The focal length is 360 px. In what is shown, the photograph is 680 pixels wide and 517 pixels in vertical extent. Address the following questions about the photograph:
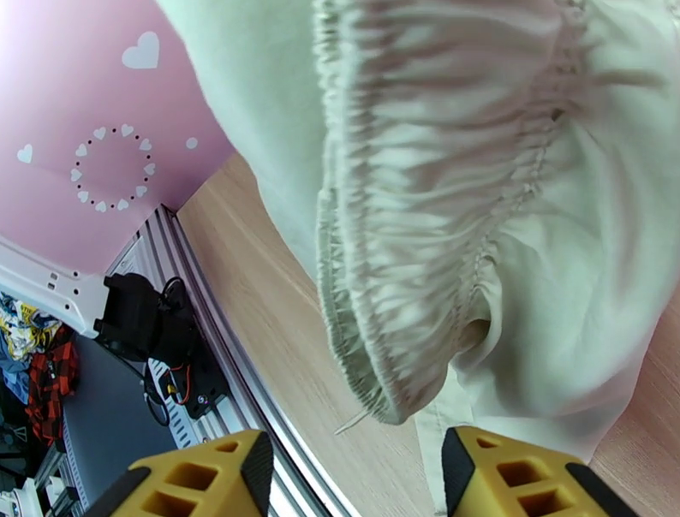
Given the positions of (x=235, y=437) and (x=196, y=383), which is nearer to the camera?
(x=235, y=437)

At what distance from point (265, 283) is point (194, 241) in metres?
0.174

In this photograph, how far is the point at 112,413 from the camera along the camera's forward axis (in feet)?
1.445

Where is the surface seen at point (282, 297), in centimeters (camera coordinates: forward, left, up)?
(40.1, 6.5, -4.3)

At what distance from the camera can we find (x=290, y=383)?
35.0 centimetres

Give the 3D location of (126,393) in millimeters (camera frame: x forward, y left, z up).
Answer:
(445, 330, -202)

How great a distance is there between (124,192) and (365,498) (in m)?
0.608

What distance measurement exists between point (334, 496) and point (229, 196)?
43.0 centimetres

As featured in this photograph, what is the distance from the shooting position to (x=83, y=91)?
0.404 metres

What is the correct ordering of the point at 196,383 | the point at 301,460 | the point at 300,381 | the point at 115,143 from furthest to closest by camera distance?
the point at 115,143, the point at 196,383, the point at 300,381, the point at 301,460

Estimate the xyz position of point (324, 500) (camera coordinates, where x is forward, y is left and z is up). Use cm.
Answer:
(28.0, 1.7, -22.6)

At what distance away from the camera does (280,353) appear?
37.0cm

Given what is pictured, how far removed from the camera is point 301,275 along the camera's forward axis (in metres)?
0.404

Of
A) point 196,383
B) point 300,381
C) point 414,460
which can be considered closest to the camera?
point 414,460

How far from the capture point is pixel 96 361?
51.1 centimetres

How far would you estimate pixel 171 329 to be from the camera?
1.252 ft

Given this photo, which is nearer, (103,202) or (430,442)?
(430,442)

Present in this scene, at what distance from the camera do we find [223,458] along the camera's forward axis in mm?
70

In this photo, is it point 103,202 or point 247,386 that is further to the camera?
point 103,202

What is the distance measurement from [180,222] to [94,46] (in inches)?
13.79

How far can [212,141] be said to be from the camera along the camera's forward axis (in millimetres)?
604

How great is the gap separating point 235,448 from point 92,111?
1.953ft

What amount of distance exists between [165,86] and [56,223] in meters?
0.319
